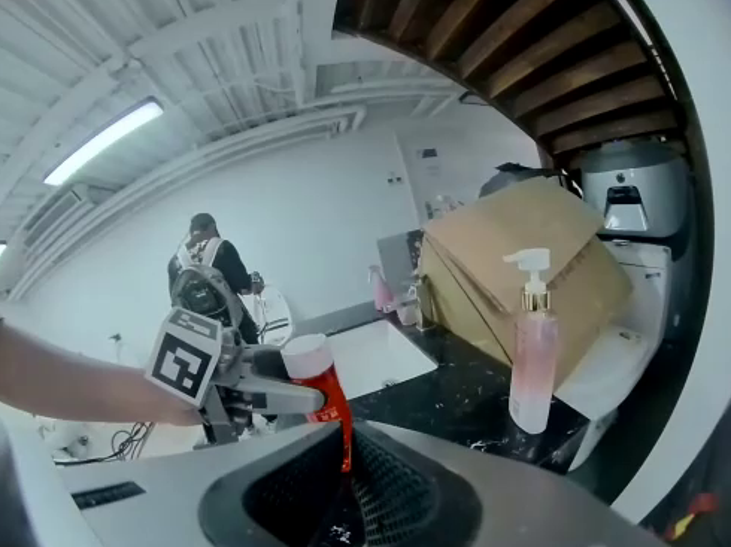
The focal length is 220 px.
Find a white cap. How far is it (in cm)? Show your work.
Pixel: (308, 356)
Edge pixels: (286, 363), (329, 349)
Size in pixels = √((329 − 286)² + (363 − 349)²) = 45 px
Real size ≈ 5.2 cm
Depth = focal length × real size ÷ size in pixels = 220 × 5.2 ÷ 45 = 25.4 cm
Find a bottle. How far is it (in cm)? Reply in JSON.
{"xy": [536, 325], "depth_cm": 22.6}
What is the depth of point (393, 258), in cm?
129.2
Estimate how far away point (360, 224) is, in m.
2.647
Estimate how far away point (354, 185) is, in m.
2.537
